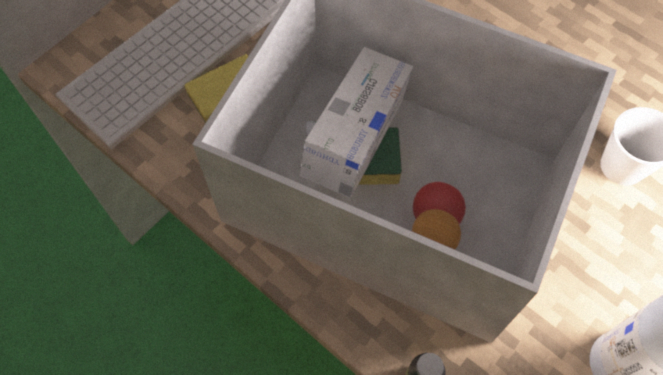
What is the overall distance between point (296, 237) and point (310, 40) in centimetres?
30.0

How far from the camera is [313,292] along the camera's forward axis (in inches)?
36.31

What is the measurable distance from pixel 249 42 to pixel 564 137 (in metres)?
0.501

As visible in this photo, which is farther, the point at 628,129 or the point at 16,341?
the point at 16,341

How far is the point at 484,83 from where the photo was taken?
93.2 centimetres

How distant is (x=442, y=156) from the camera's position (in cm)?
100.8

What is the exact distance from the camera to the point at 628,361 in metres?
0.777

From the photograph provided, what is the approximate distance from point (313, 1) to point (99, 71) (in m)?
0.357

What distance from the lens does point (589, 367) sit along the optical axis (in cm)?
88.0

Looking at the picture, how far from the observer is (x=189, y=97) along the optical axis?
41.39 inches

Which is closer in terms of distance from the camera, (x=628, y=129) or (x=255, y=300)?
(x=628, y=129)

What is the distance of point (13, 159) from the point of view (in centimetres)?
182.7

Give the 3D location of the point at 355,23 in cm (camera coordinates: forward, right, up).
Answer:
(94.6, 3.3, 22.4)

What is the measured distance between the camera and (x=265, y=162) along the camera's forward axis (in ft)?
3.291

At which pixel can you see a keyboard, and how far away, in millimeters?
[161, 63], 1061 millimeters

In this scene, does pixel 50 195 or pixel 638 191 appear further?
pixel 50 195

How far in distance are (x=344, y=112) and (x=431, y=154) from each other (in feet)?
0.638

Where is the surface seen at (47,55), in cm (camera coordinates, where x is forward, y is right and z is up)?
(108.9, -44.7, 20.9)
